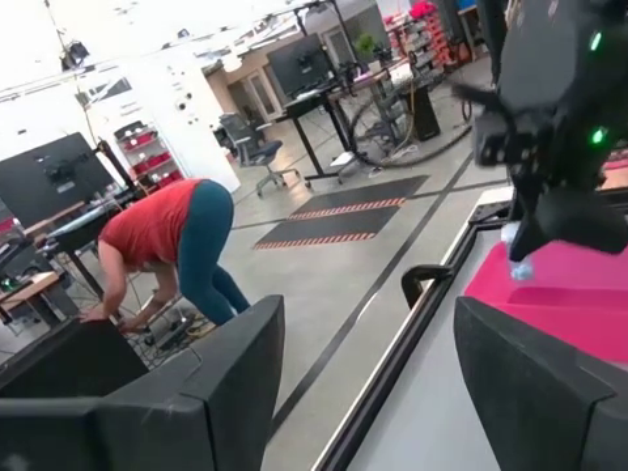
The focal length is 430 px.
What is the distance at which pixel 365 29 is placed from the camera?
454.9 cm

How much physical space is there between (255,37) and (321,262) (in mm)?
3421

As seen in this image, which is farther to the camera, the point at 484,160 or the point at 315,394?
the point at 315,394

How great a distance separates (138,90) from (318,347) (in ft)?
12.640

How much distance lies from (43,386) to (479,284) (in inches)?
82.16

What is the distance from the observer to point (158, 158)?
4.607m

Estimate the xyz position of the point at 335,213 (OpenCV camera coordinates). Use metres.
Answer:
(0.190, -0.185, 3.661)

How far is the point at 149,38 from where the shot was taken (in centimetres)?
478.9

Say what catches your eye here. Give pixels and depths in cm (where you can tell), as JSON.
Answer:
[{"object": "person", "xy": [173, 249]}, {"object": "pink bin", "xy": [603, 295], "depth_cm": 45.7}]

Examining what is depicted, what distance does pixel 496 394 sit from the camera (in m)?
0.082

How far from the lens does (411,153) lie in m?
4.170

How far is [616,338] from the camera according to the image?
0.367 metres

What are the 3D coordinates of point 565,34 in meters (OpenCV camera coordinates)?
(0.158, -0.126, 0.258)

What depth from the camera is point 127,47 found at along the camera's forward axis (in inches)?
183.13

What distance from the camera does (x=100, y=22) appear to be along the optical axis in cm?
449.1

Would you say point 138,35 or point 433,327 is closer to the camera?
point 433,327

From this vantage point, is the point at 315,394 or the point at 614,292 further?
the point at 315,394

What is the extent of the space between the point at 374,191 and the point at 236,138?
2066 mm
